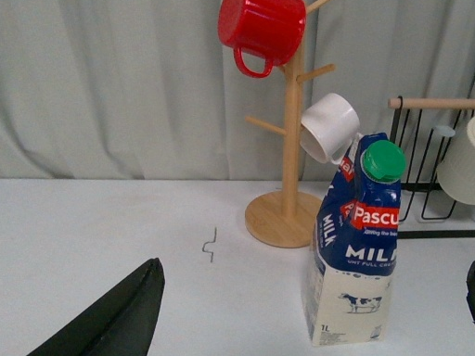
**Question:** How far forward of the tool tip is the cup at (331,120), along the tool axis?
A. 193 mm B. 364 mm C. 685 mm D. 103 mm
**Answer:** B

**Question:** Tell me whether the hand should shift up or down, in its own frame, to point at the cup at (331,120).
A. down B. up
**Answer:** A

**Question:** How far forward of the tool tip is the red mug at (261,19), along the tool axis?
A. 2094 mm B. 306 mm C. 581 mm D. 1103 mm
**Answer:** B

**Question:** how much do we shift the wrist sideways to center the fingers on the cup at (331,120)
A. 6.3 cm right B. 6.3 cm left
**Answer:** A

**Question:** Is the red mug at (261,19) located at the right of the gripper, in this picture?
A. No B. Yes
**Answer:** A

